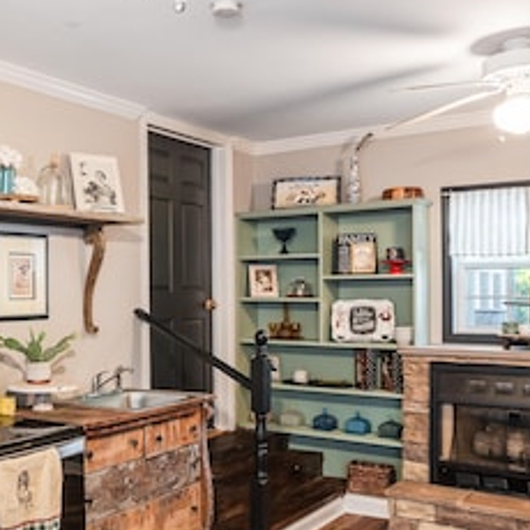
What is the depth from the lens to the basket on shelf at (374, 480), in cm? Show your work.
Opposite edges: (346, 478), (396, 478)
Real span across the line of sight ≈ 33.9 cm
Span in the image = 396 - 346 = 50 px
Focal length ≈ 730 px
Distance = focal length * real span / span in the image = 730 * 33.9 / 50 = 494.9 cm
